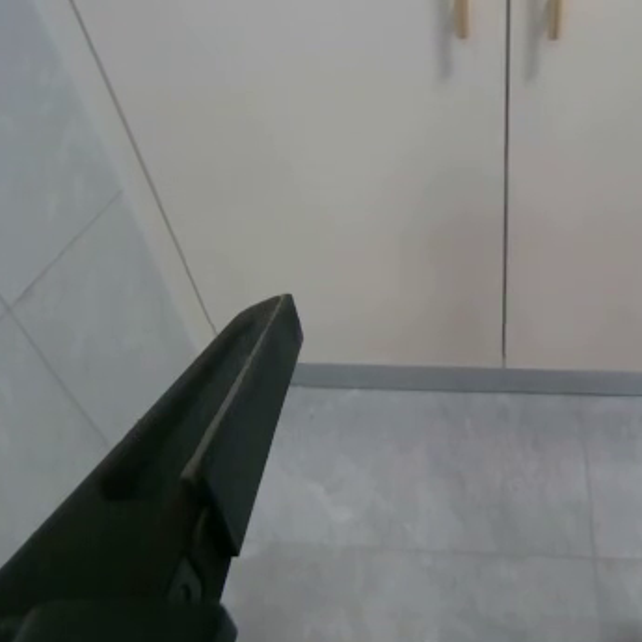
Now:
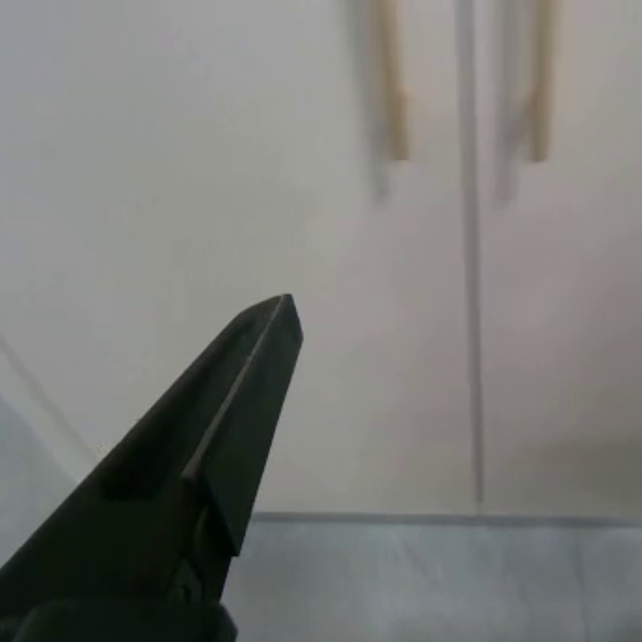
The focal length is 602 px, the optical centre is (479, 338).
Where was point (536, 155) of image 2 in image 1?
[555, 31]
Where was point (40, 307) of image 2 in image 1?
[198, 157]
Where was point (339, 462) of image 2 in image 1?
[396, 307]
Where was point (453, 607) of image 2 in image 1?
[477, 448]
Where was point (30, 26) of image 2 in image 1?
out of view
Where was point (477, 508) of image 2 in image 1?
[502, 363]
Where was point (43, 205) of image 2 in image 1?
[219, 72]
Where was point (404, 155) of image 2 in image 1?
[465, 34]
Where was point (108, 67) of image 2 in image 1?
out of view
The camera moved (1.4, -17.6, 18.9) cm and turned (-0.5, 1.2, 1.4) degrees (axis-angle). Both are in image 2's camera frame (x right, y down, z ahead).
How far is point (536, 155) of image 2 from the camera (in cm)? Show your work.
Same point in image 1: (555, 31)
Lens distortion: small
With the camera's turn undone = (555, 31) rotated by (0.5, -1.2, -1.4) degrees = (535, 23)
Disparity in y = 23 − 155 = -132 px
Pixels from centre = 23 − 338 = -315 px
Depth = (focal length × move down − pixels from centre × move ahead) ÷ disparity = (602 × (-17.6) − (-315) × 18.9) ÷ (-132) = (-10595.2 − (-5953.5)) ÷ (-132) = -4641.7 ÷ (-132) = 35.2 cm
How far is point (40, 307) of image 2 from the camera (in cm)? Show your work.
Same point in image 1: (198, 157)
Lens distortion: too large to triangulate
Estimated depth ≈ 46.6 cm
